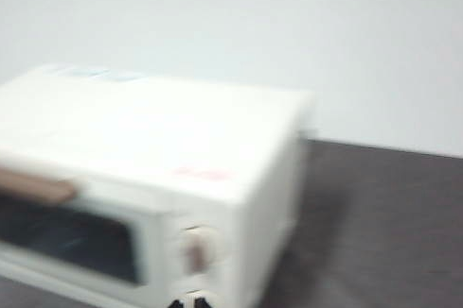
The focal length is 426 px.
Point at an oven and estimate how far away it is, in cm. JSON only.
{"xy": [112, 194], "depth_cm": 36.3}
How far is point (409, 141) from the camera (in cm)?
71.9
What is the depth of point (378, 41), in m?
0.647
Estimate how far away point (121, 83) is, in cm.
51.2
